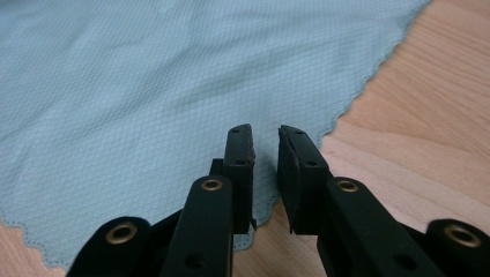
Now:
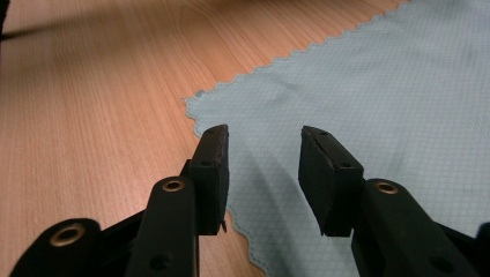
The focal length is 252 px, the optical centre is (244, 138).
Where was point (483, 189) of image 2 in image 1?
[132, 41]
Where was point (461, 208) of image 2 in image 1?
[114, 56]
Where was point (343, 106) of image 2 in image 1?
[44, 12]
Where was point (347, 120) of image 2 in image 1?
[44, 21]
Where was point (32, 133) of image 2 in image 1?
out of view
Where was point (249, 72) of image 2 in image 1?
out of view
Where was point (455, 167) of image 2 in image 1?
[119, 32]
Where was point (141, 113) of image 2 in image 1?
out of view
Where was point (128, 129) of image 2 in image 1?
out of view
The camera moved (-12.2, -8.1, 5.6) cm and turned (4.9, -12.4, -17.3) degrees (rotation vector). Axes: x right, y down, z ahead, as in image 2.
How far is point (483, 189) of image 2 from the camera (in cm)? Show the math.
Same point in image 1: (132, 41)
Lens distortion: small
With the camera's turn undone = (132, 41) rotated by (-4.9, 12.4, 17.3) degrees = (221, 51)
Shift in x = 221 − 483 = -262 px
Pixels from centre = 221 − 244 = -23 px
Depth = (focal length × move right − pixels from centre × move ahead) / shift = (252 × (-12.2) − (-23) × 5.6) / (-262) = (-3074.4 − (-128.8)) / (-262) = -2945.6 / (-262) = 11.2 cm
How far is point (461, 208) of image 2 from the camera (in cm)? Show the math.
Same point in image 1: (114, 56)
Lens distortion: small
With the camera's turn undone = (114, 56) rotated by (-4.9, 12.4, 17.3) degrees = (202, 60)
Shift in x = 202 − 461 = -259 px
Pixels from centre = 202 − 244 = -42 px
Depth = (focal length × move right − pixels from centre × move ahead) / shift = (252 × (-12.2) − (-42) × 5.6) / (-259) = (-3074.4 − (-235.2)) / (-259) = -2839.2 / (-259) = 11.0 cm
